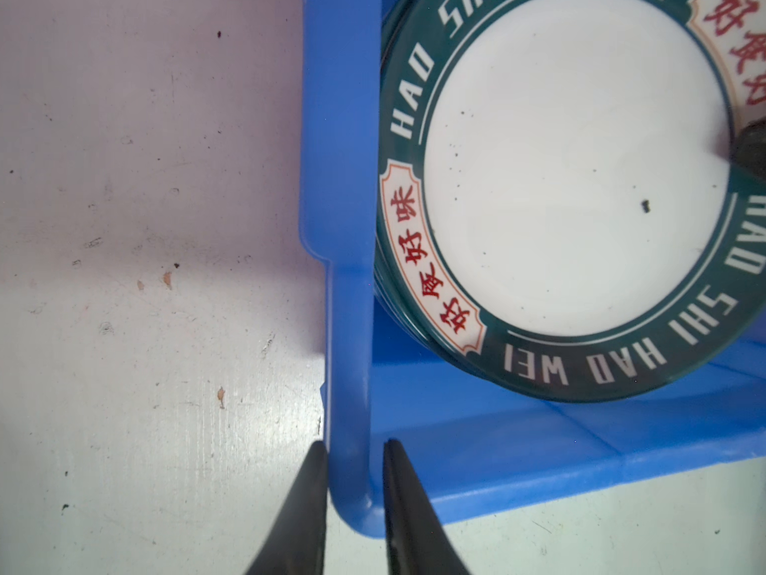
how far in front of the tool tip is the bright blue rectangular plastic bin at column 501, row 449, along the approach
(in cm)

2.0 cm

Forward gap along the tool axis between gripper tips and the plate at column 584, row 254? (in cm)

8.5 cm

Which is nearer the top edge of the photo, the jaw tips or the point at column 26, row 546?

the jaw tips

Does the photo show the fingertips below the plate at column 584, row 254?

yes

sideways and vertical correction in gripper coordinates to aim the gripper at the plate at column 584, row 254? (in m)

0.113 m right and 0.022 m up

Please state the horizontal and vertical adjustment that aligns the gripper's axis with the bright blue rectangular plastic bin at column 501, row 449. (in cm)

5.5 cm right and 2.2 cm down

